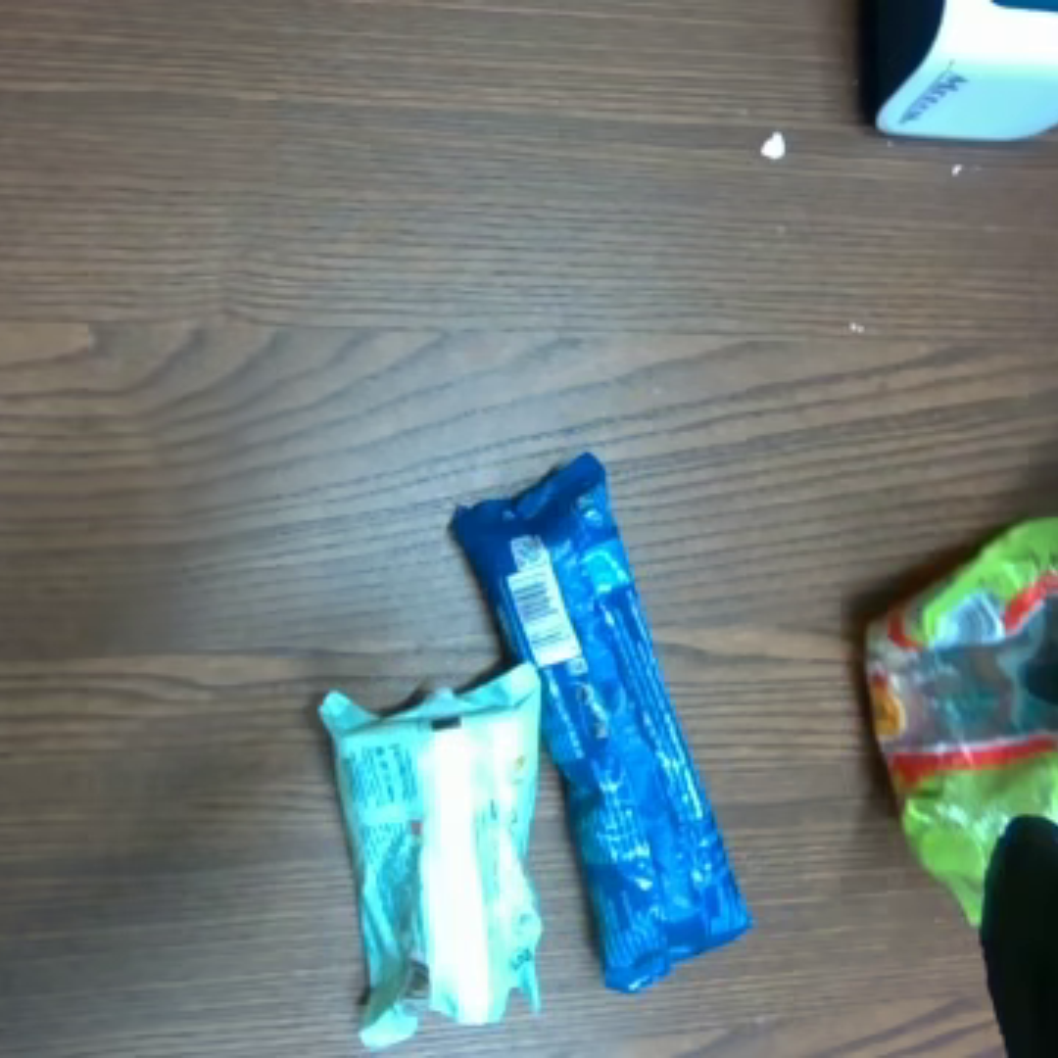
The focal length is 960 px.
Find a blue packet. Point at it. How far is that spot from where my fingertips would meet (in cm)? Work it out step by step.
Where the fingertips would meet: at (458, 870), depth ≈ 9.5 cm
Blue packet: at (539, 542), depth ≈ 35.4 cm
Ahead = object depth − fingertip depth = 35.4 − 9.5 = 25.9 cm
Right of the fingertips ≈ 2.7 cm
Down from the fingertips ≈ -3.0 cm
Straight-line distance = √(ahead² + right² + down²) = √(25.9² + 2.7² + (-3.0)²) = 26.2 cm
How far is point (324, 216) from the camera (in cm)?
37.0
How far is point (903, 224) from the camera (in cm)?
41.8
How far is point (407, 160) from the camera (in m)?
0.377
